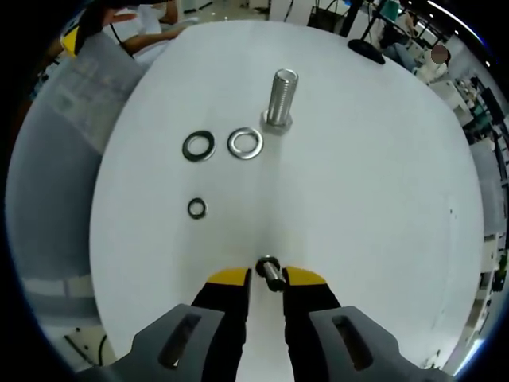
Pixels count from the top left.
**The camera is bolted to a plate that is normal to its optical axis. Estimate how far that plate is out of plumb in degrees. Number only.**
75

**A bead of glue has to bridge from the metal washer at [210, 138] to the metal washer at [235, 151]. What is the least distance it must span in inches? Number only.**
0.5

